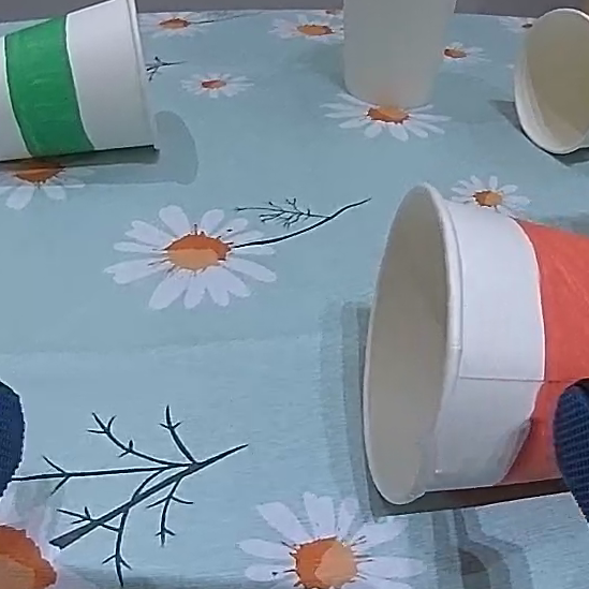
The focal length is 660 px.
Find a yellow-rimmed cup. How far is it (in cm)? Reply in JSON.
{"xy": [399, 16], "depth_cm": 33.0}
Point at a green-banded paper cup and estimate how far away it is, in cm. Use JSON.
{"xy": [45, 92], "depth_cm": 25.9}
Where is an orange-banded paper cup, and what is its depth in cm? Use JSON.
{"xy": [556, 348], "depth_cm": 12.3}
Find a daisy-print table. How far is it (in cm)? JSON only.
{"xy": [178, 315], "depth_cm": 21.0}
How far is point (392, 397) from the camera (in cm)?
16.4
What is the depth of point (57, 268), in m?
0.227
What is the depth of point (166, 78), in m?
0.383
